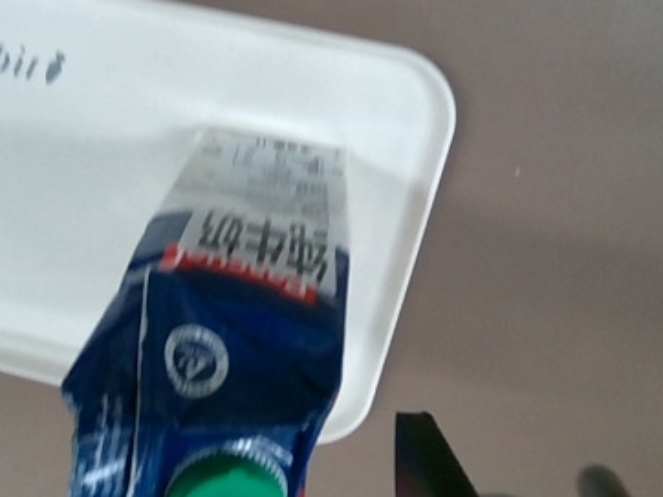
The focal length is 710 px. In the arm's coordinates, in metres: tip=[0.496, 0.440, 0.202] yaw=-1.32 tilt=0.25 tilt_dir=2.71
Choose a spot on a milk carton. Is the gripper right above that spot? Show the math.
Milk carton: at (220, 367)
Where the gripper would land: (186, 426)
Gap right in the picture: about 0.005 m
Gap up in the picture: about 0.007 m
Picture right, in the arm's axes = (cos(yaw), sin(yaw)) = (cos(-1.32), sin(-1.32)) = (0.248, -0.969)
Picture up, in the arm's axes = (-sin(yaw), cos(yaw)) = (0.969, 0.248)
Move = gap right * picture right + gap up * picture up = 0.005 * (0.248, -0.969) + 0.007 * (0.969, 0.248) = (0.008, -0.003) m
Goal = tip + move = (0.496, 0.440) + (0.008, -0.003) = (0.504, 0.437) m
Distance to move = sqrt(0.008^2 + (-0.003)^2) = 0.009 m
Lined up (within 0.02 m)? 0.009 < 0.02, so yes
